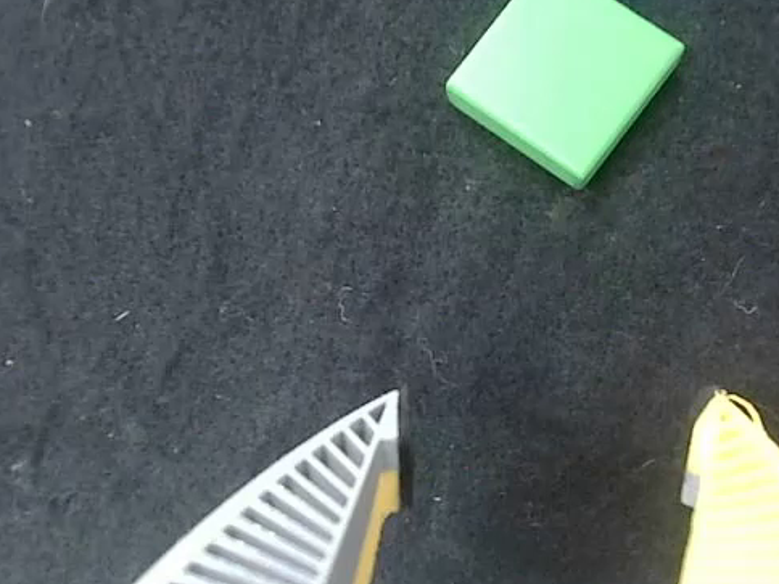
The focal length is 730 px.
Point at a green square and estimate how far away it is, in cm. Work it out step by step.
Location: (567, 71)
Opposite edges: (509, 143), (615, 2)
Size in the image = sqrt((615 - 509)^2 + (143 - 2)^2) = 176 px
Physical size: about 3.6 cm
Distance = focal length * physical size / size in the image = 730 * 3.6 / 176 = 14.9 cm
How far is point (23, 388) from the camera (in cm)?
16.2
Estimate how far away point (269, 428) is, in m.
0.15
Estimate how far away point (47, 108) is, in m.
0.17
